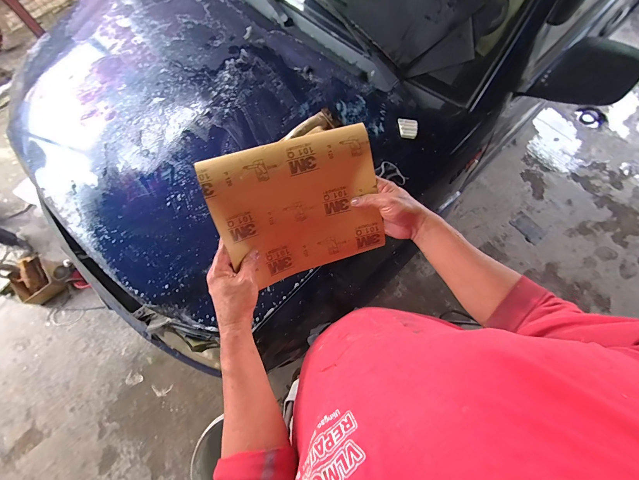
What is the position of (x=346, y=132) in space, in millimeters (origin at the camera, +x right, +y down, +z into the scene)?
(45, -177, 476)

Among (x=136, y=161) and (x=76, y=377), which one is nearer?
(x=136, y=161)

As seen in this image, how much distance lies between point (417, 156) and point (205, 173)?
67.8 centimetres

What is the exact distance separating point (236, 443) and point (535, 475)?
1.041 ft

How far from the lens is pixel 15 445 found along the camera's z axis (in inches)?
70.42

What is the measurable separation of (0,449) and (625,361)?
2.930 meters

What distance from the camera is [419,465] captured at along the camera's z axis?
0.186 metres

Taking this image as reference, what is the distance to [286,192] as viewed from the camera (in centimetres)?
48.1

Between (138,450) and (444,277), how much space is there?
2.194 m

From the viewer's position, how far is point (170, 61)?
1.043m

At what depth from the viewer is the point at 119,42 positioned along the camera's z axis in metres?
1.116

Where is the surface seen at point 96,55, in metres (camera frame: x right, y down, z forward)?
(-0.861, -0.712, 1.121)

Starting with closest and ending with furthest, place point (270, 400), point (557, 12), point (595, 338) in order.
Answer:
point (595, 338), point (270, 400), point (557, 12)

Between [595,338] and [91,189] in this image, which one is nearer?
[595,338]

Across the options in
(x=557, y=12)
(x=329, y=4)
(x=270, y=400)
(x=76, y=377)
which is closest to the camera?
(x=270, y=400)

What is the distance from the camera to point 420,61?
941 mm

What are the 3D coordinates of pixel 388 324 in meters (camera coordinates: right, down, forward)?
(0.090, 0.110, 0.379)

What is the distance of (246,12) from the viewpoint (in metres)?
1.089

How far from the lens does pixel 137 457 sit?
5.721 ft

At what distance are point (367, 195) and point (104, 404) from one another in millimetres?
2290

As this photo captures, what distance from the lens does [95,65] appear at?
1.094 m

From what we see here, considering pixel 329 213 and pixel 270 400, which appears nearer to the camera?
pixel 270 400

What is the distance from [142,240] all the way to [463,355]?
0.927 meters
